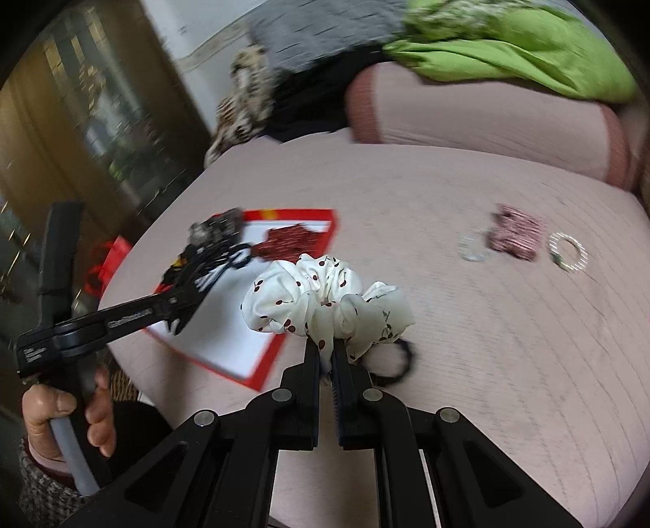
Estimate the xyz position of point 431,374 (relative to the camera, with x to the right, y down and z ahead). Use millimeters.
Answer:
(103, 88, 205)

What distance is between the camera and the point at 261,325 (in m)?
0.126

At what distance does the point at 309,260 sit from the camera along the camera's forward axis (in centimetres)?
14.5

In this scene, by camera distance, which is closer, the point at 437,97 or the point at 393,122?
the point at 437,97

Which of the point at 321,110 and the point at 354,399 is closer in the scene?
the point at 354,399

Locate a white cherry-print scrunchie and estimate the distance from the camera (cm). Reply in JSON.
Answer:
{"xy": [325, 297], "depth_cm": 13.0}

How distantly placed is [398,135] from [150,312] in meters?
0.624

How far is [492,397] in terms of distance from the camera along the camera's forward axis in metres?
0.170

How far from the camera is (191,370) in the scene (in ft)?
0.913

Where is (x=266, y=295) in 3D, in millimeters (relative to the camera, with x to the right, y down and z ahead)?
(-29, 8, 128)

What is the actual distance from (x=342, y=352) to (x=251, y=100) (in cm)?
89.6

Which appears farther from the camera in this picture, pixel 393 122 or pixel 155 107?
pixel 155 107

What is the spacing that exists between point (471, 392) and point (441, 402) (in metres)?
0.030

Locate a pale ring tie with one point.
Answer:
(569, 252)

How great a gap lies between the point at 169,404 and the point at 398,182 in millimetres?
505

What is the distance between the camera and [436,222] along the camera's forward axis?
0.322 meters

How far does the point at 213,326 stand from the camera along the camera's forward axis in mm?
309

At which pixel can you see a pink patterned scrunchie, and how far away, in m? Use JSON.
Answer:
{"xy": [516, 236], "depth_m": 0.236}

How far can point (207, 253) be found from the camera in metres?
0.232

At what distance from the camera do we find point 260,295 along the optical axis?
0.129 meters
